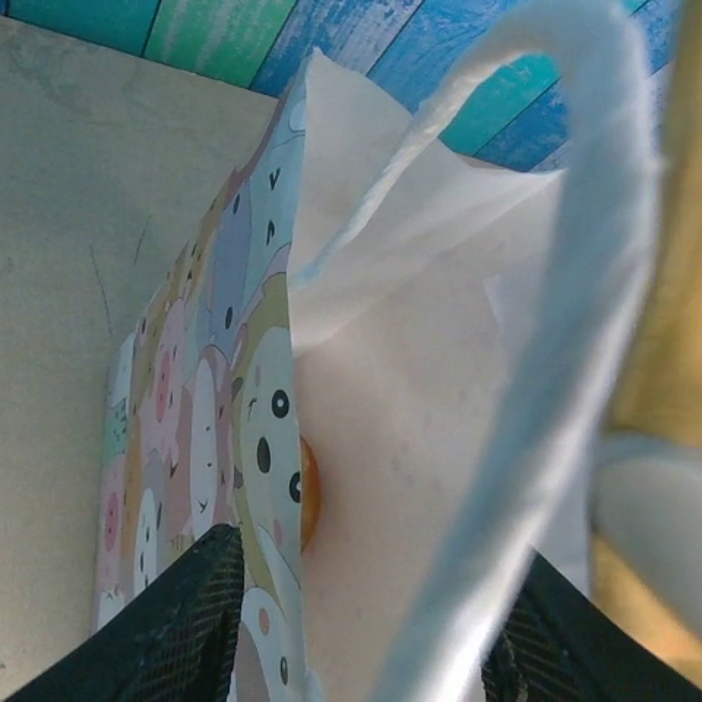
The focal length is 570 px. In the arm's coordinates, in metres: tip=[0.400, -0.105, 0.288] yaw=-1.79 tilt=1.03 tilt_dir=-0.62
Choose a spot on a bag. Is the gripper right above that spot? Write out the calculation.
Bag: pixel (379, 307)
Spot straight below the gripper: (82, 597)
Gap right in the picture ≈ 0.094 m
Gap up in the picture ≈ 0.135 m
Picture right, in the arm's axes = (cos(yaw), sin(yaw)) = (cos(-1.79), sin(-1.79)) = (-0.217, -0.976)
Picture up, in the arm's axes = (-sin(yaw), cos(yaw)) = (0.976, -0.217)
Move = gap right * picture right + gap up * picture up = 0.094 * (-0.217, -0.976) + 0.135 * (0.976, -0.217) = (0.111, -0.121) m
Target = tip + move = (0.400, -0.105) + (0.111, -0.121) = (0.511, -0.226) m
Length of the move = sqrt(0.111^2 + (-0.121)^2) = 0.164 m
Lined up (within 0.02 m)? 0.164 >= 0.02, so no
